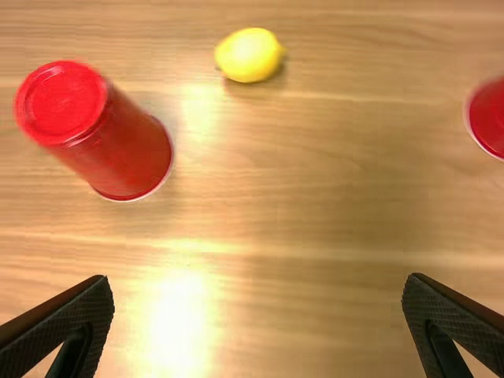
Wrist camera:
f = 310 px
> If the gripper fingers can only open to 110 millimeters, is the set-aside cup narrow enough to fit between them? Return a boolean.
True
> quick one: in the image, would the set-aside cup go down or up to get to the lemon?
Up
> Is the lemon too wide to fit between the fingers when they open to 30 millimeters? Return a boolean.
True
> Relative to the lemon, which way is the set-aside cup in the photo: right or left?
Left
